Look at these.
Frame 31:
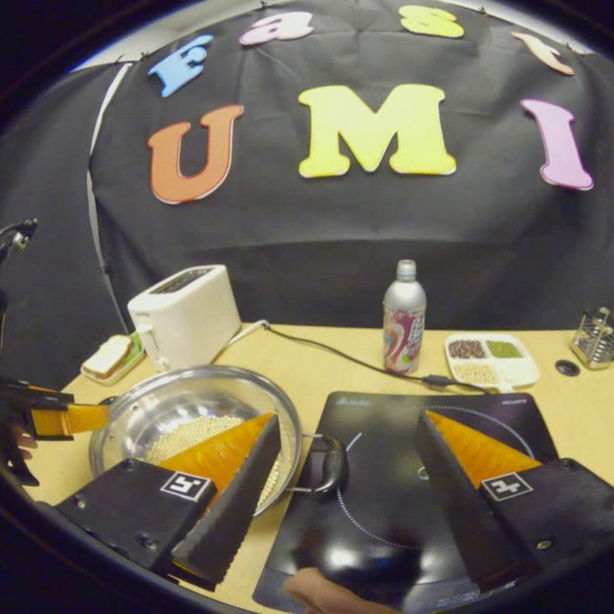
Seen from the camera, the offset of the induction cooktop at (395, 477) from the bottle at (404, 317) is 40 millimetres left, 172 millimetres down and 184 millimetres back.
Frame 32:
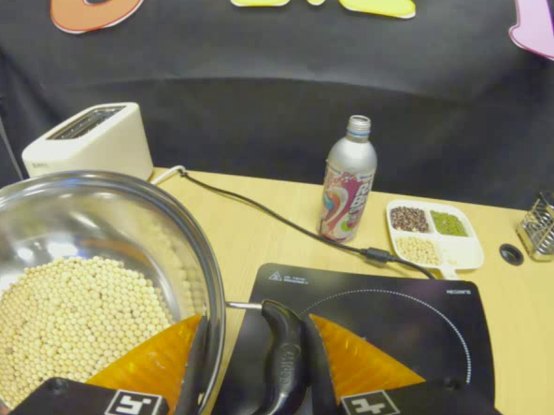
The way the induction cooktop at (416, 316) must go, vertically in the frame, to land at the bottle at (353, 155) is up.
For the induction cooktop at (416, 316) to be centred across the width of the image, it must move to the left.
